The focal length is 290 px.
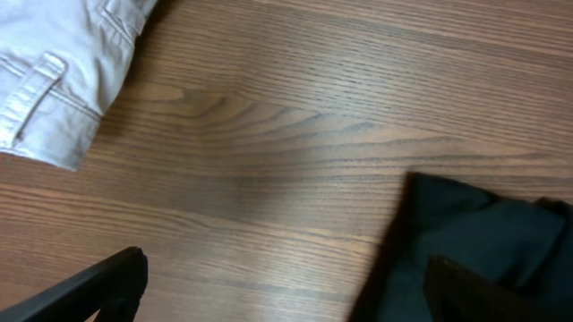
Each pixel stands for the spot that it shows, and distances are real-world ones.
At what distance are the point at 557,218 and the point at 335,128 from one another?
22.5 centimetres

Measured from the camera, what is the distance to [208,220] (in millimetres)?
303

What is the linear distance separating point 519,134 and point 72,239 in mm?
478

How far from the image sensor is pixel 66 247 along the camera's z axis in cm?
30.6

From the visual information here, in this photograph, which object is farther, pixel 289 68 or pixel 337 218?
pixel 337 218

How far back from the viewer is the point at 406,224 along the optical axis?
1.014 ft

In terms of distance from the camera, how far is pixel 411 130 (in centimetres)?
29.1

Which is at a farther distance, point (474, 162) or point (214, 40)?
point (474, 162)

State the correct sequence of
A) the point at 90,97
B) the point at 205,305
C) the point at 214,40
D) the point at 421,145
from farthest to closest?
the point at 205,305 → the point at 421,145 → the point at 214,40 → the point at 90,97

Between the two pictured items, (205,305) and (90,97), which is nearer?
(90,97)

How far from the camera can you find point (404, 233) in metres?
0.312

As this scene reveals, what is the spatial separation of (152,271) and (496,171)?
1.249 feet

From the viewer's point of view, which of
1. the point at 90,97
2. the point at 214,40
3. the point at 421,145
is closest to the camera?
the point at 90,97

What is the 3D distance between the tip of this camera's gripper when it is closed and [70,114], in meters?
0.161

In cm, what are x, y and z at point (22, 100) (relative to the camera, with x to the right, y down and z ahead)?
(-14.3, -3.3, 15.6)

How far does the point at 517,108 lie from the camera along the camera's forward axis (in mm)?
289

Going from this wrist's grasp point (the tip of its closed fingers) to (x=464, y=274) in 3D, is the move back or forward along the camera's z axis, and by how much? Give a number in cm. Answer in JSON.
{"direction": "back", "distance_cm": 1.8}

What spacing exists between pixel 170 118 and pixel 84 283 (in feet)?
0.773

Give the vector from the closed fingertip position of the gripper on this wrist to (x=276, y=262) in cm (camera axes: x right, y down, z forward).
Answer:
(-1.2, 7.5, 21.9)

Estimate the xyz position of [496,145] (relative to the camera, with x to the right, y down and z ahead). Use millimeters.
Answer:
(214, -17, 296)

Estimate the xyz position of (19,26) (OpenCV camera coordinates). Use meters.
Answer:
(-0.145, -0.073, 0.156)

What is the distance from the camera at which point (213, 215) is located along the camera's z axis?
303mm

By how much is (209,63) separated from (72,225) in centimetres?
22.2

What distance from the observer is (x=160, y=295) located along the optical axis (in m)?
0.319

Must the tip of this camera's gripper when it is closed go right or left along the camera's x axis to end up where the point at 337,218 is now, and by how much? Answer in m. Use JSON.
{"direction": "right", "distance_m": 0.053}

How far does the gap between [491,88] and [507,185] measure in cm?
10.4

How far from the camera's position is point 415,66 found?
279 millimetres
